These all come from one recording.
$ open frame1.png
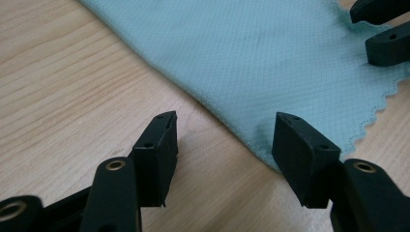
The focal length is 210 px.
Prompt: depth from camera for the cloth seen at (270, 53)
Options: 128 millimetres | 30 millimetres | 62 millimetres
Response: 128 millimetres

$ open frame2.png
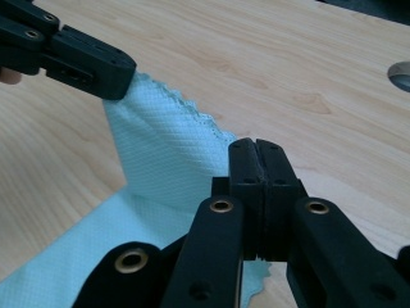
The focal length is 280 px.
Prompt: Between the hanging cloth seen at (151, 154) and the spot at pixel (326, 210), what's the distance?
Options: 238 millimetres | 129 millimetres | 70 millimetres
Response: 129 millimetres

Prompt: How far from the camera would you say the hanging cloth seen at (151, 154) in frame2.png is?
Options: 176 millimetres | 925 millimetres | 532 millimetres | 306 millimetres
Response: 176 millimetres

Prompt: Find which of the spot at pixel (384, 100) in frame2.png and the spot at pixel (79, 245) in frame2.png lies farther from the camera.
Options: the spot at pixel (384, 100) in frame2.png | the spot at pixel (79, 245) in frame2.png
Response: the spot at pixel (384, 100) in frame2.png

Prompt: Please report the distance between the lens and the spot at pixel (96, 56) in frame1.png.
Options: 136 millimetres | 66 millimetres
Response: 136 millimetres

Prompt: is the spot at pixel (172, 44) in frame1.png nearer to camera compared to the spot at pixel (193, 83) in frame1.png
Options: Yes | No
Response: No

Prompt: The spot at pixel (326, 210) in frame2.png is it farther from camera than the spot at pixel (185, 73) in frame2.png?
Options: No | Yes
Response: No

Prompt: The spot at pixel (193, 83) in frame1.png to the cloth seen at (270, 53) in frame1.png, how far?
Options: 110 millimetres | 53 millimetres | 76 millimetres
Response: 53 millimetres

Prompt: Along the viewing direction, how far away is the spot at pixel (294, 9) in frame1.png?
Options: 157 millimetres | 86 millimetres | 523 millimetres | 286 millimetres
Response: 157 millimetres

